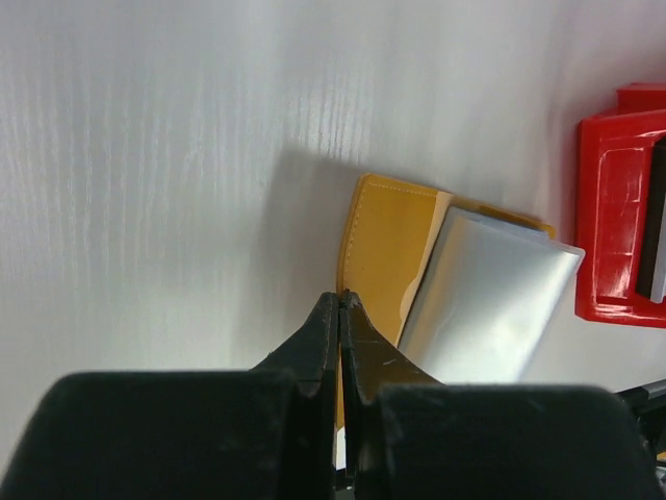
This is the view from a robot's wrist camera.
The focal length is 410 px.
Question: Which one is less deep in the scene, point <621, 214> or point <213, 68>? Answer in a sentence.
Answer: Of point <621, 214> and point <213, 68>, the one in front from the camera's view is point <213, 68>.

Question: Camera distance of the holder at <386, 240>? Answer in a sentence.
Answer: Looking through the camera, the holder at <386, 240> is about 18.5 centimetres away.

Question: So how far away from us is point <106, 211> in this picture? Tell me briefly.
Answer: Point <106, 211> sits 14.4 centimetres from the camera.

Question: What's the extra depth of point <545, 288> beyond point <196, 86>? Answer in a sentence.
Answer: The camera's distance to point <545, 288> is greater than its distance to point <196, 86> by 6.1 centimetres.

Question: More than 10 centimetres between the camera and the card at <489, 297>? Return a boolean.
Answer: True

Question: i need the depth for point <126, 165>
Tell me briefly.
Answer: The depth of point <126, 165> is 14.2 centimetres.

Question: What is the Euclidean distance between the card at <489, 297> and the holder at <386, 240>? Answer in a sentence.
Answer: Measured in 3D, the distance from the card at <489, 297> to the holder at <386, 240> is 6.3 centimetres.

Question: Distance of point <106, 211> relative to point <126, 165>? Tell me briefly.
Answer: Point <126, 165> and point <106, 211> sit about 1.8 centimetres from each other.

